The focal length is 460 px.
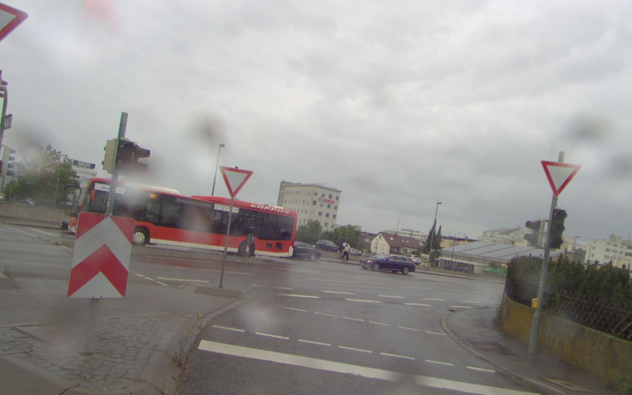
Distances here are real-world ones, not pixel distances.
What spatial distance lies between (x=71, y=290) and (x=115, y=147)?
2.69m

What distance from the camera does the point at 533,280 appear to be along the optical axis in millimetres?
11264

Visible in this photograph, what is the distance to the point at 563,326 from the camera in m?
9.10

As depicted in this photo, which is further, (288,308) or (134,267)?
(288,308)

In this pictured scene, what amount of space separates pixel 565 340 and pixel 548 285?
1670 mm

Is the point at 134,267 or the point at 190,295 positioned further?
the point at 190,295

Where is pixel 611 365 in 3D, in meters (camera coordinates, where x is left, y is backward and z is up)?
(-5.08, -7.33, -2.77)

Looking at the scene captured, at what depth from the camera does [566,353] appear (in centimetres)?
877

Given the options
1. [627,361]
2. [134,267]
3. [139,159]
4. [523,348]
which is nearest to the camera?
[134,267]

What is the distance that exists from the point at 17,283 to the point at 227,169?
191 inches

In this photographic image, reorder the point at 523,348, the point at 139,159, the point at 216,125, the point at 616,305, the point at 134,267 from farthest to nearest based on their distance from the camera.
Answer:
the point at 216,125
the point at 523,348
the point at 139,159
the point at 616,305
the point at 134,267

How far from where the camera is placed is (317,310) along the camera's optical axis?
11308mm

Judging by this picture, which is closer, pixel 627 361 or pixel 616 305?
pixel 627 361

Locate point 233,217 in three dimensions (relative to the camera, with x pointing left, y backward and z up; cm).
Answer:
(515, -2909, -124)

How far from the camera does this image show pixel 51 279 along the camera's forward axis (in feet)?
31.9

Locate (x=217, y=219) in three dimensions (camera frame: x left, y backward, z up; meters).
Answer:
(5.42, -25.68, -1.20)

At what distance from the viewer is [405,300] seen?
17891 millimetres

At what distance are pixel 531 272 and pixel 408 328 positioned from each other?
3733 millimetres

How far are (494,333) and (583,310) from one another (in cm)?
324

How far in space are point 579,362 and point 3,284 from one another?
34.2 feet

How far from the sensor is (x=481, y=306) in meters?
20.6

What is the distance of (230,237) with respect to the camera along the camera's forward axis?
85.8 ft

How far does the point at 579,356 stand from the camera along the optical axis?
27.1 ft
